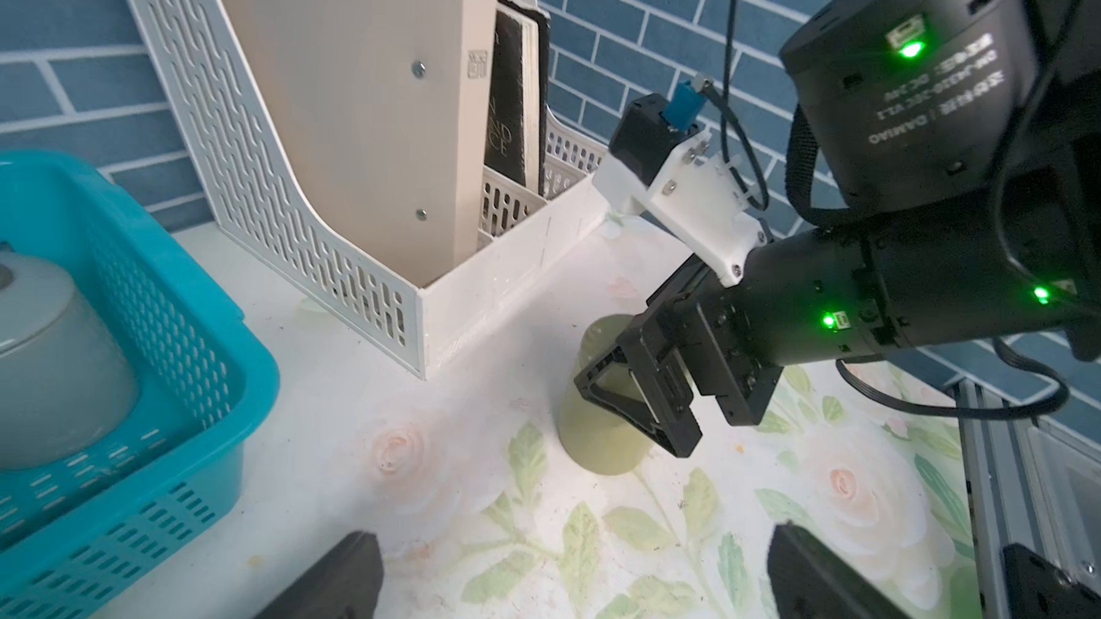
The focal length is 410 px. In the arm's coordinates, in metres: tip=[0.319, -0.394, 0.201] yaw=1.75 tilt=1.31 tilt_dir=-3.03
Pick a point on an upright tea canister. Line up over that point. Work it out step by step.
Upright tea canister: at (599, 448)
Spot straight below the gripper: below the image
Gap right in the image ≈ 0.055 m
Gap up in the image ≈ 0.111 m
Image right, in the arm's axes = (cos(yaw), sin(yaw)) = (cos(1.75), sin(1.75)) = (-0.178, 0.984)
Image up, in the arm's axes = (-sin(yaw), cos(yaw)) = (-0.984, -0.178)
Move = gap right × image right + gap up × image up = 0.055 × (-0.178, 0.984) + 0.111 × (-0.984, -0.178) = (-0.119, 0.034) m
New position = tip + move = (0.319, -0.394) + (-0.119, 0.034) = (0.200, -0.360) m
Distance to move = √((-0.119)² + 0.034²) = 0.124 m
Lined up to begin with (within 0.02 m)? 0.124 ≥ 0.02, so no
